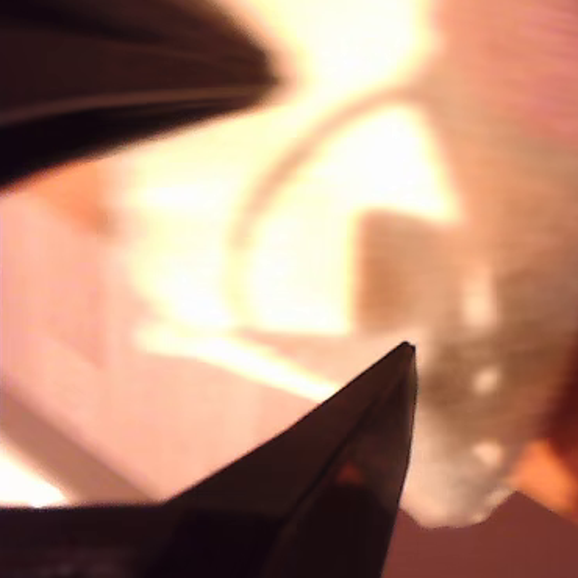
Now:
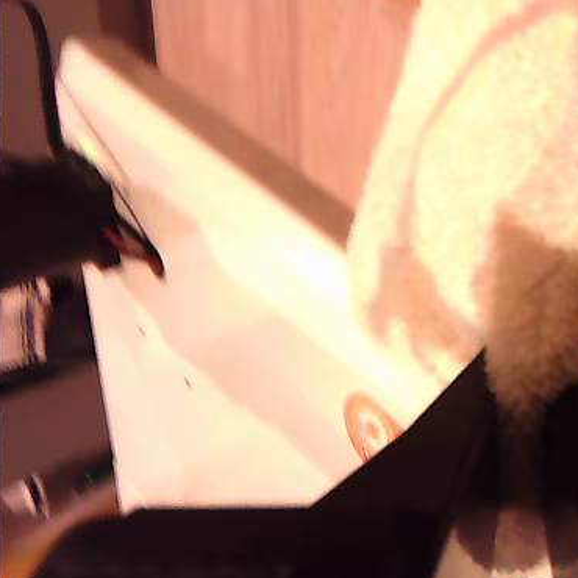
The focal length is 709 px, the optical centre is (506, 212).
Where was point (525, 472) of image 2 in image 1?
moved
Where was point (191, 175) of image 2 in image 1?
out of view
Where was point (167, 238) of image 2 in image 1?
out of view
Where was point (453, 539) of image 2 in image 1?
on the gripper
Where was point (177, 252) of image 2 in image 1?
out of view
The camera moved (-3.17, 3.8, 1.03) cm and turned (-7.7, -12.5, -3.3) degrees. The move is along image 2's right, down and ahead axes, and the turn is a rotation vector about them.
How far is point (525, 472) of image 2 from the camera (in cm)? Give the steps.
Match in image 1: it moved, so can't triangulate
Depth ≈ 10.3 cm
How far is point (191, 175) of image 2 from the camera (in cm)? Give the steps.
Match in image 1: out of view, so can't triangulate
Depth ≈ 33.4 cm
